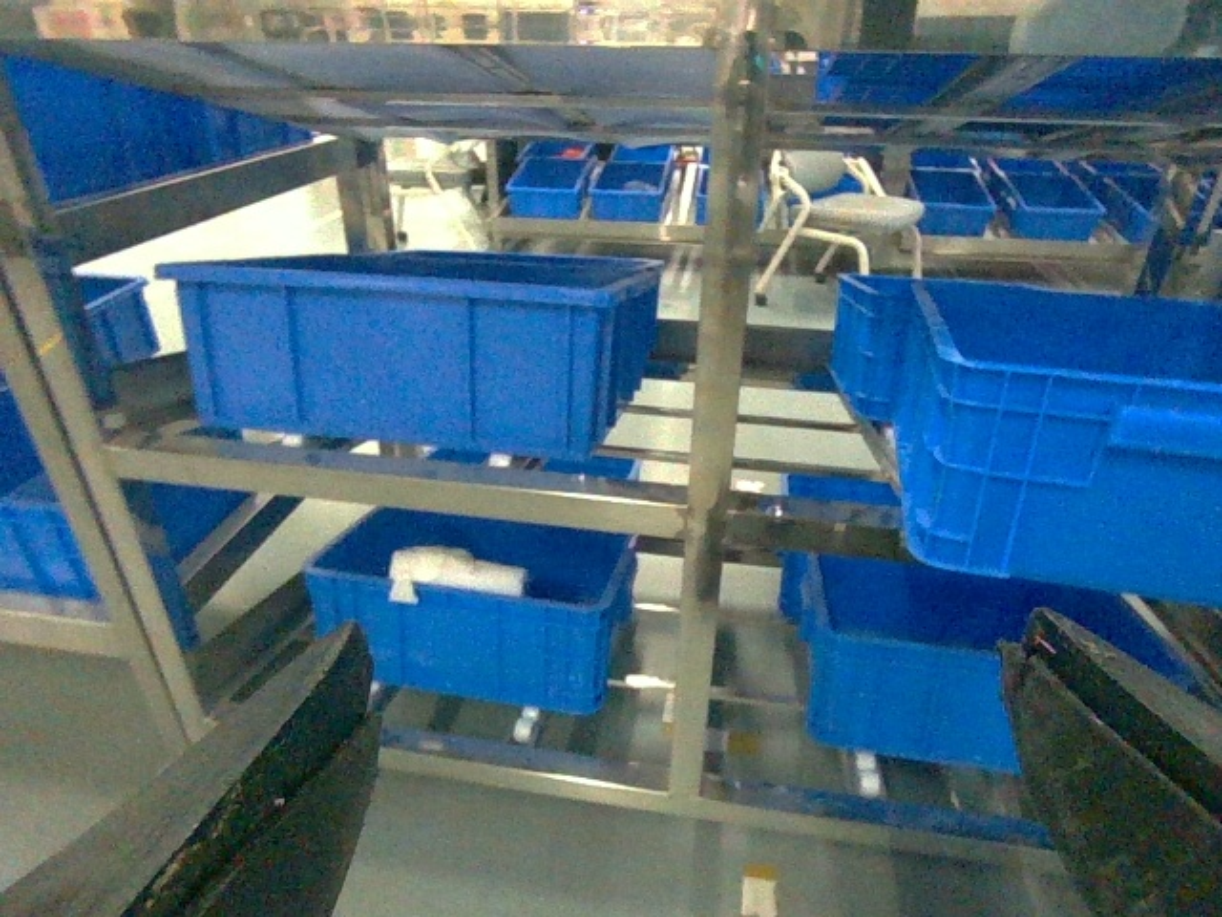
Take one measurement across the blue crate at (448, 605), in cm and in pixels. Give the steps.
True span ≈ 40.7 cm
Edges: (309, 588), (613, 626)
Span in the image = √((613 - 309)² + (626 - 588)²) = 306 px
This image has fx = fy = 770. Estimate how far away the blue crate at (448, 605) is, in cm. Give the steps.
Distance from the camera = focal length · true span / span in the image = 770 · 40.7 / 306 = 102.4 cm
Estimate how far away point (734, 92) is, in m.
0.575
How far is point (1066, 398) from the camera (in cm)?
52.0
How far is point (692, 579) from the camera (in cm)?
77.2
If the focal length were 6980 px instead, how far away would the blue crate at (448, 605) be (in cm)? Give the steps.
Distance from the camera = focal length · true span / span in the image = 6980 · 40.7 / 306 = 928.4 cm
